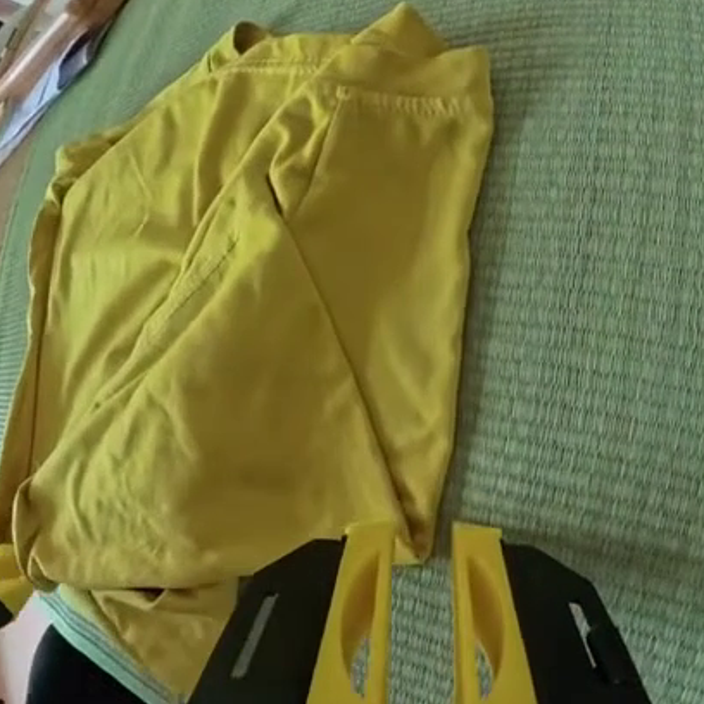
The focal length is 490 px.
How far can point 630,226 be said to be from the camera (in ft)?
0.550

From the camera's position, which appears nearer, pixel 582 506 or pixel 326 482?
pixel 582 506

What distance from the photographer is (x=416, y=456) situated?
0.621ft

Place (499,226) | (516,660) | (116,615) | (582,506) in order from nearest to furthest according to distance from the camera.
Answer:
(516,660)
(582,506)
(499,226)
(116,615)

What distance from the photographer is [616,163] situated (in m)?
0.176

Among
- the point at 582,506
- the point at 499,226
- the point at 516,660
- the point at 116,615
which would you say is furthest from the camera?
the point at 116,615

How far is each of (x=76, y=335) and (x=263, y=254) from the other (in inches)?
7.45

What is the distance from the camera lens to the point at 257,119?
0.924 feet

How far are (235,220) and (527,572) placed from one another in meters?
0.210

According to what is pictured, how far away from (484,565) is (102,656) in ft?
1.101

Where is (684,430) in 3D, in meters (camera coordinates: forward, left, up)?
(0.142, -0.112, -0.019)

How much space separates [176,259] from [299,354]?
0.111 meters

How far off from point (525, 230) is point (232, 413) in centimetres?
14.7

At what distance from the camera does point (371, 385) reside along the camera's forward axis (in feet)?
0.678

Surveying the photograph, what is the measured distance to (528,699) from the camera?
58 mm

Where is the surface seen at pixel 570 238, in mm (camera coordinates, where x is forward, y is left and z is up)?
(180, -80, 48)

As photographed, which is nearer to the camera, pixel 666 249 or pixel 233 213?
pixel 666 249

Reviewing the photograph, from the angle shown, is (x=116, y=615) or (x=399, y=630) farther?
(x=116, y=615)

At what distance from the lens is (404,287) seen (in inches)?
8.16

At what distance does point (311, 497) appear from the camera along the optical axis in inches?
8.35

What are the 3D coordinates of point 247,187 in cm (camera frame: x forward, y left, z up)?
(23.6, 5.0, 8.0)

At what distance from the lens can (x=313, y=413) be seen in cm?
21.7

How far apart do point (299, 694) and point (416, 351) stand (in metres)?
0.149
